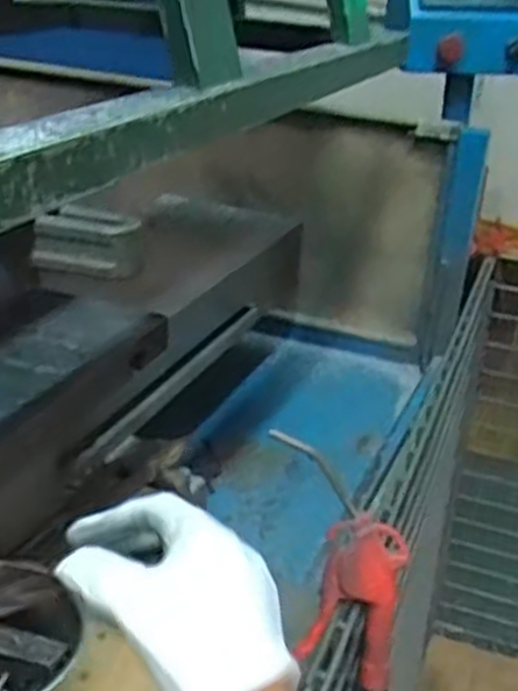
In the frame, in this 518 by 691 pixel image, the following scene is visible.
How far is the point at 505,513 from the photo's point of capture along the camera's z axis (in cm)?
151.3

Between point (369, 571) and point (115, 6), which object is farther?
point (115, 6)

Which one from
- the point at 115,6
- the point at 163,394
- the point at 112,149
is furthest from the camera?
the point at 115,6

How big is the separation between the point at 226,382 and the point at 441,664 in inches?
26.17

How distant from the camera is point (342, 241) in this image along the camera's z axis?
1359 millimetres

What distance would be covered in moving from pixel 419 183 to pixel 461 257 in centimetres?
12.4

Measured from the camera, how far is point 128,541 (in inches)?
15.61

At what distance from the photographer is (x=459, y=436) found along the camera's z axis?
1.41 meters

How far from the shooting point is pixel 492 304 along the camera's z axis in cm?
128.5

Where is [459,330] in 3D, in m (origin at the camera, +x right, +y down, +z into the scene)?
(0.303, -0.022, 1.299)

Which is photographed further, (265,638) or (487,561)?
(487,561)

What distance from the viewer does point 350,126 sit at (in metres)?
1.29

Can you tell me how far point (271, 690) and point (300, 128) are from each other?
1.11 meters

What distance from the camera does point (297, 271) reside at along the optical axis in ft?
4.60

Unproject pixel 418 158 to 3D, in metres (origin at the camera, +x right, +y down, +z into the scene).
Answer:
(0.229, -0.267, 1.247)

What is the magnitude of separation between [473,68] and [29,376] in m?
0.91

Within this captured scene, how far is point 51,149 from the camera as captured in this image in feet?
1.44

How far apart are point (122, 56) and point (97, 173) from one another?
2.534 ft

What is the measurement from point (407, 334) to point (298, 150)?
334mm

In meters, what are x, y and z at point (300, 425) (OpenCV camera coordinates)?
(0.060, 0.115, 1.233)

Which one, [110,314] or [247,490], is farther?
[247,490]

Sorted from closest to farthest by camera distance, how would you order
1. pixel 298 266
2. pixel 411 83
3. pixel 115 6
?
pixel 115 6
pixel 411 83
pixel 298 266

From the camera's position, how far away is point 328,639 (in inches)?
23.47
